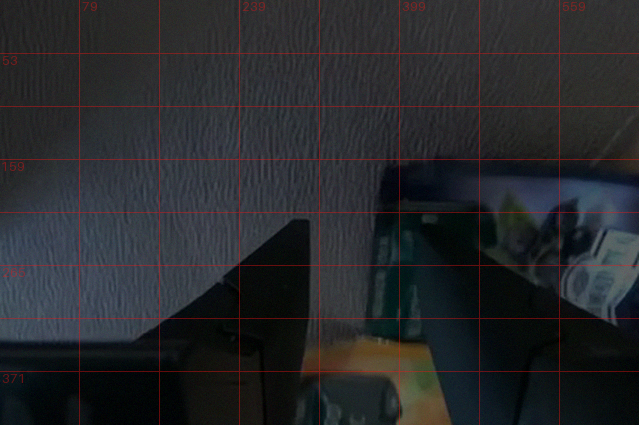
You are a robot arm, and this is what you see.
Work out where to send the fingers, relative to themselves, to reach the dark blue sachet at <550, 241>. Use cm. You'd move 4.1 cm right, 0.1 cm up and 0.1 cm forward.
